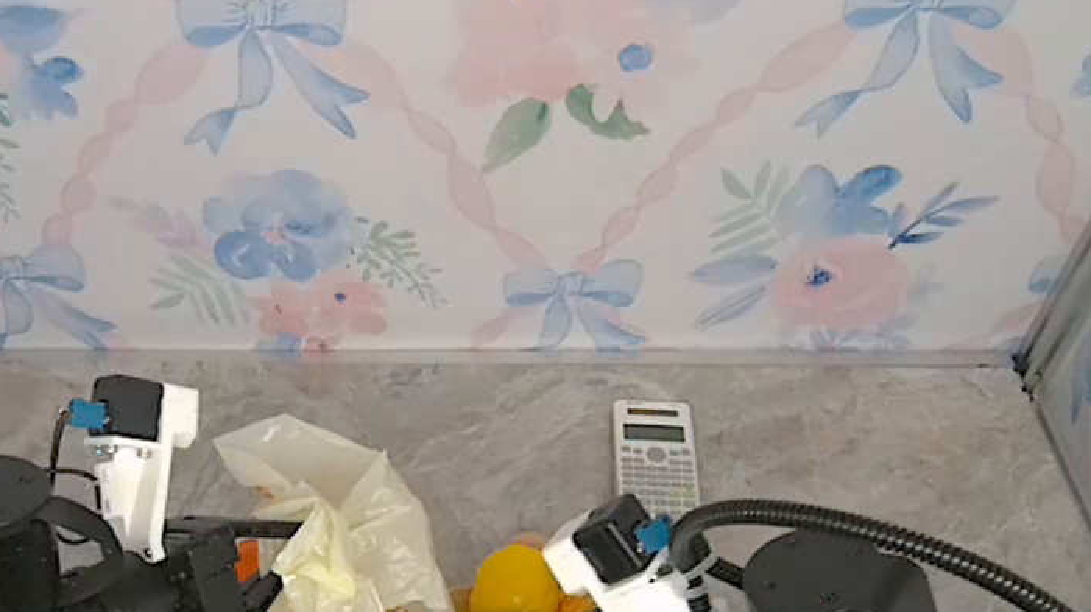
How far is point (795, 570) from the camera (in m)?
0.494
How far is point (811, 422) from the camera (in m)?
1.203
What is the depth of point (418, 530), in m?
0.669
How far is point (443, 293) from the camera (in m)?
1.228
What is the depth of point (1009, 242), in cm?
118.0
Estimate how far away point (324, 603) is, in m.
0.598
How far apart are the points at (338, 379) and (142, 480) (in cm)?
65.8
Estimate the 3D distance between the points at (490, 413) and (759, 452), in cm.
27.5
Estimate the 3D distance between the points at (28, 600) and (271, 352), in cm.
79.6
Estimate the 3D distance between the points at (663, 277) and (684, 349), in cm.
11.1
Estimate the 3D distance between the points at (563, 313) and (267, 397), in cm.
32.8
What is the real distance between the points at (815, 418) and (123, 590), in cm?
86.0
